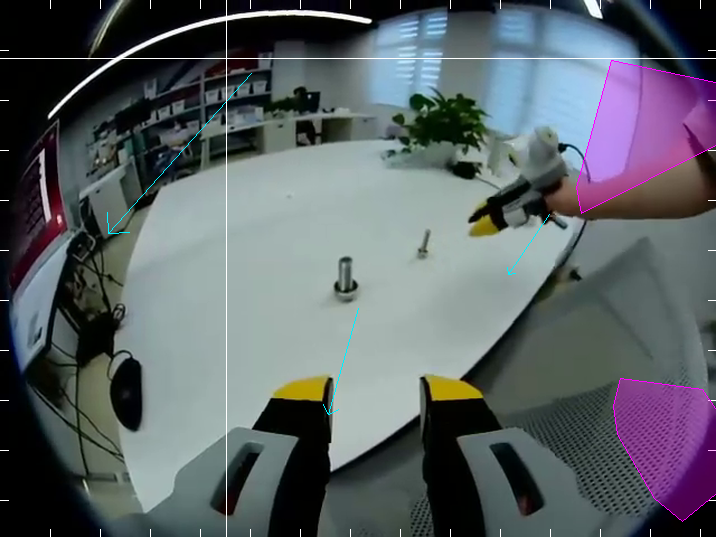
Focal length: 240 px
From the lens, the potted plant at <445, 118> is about 771 millimeters away.
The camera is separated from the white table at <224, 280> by 359 millimeters.
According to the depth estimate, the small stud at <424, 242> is 447 millimeters from the camera.
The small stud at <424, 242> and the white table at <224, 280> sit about 379 millimeters from each other.
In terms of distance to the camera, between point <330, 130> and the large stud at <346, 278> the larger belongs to point <330, 130>.
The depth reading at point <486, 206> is 336 millimeters.
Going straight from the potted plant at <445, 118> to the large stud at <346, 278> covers 830 millimeters.
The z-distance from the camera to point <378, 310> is 347 millimeters.
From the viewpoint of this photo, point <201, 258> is 393 millimeters away.
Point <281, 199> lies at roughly 593 millimeters from the camera.
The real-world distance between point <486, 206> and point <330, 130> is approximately 3791 millimeters.
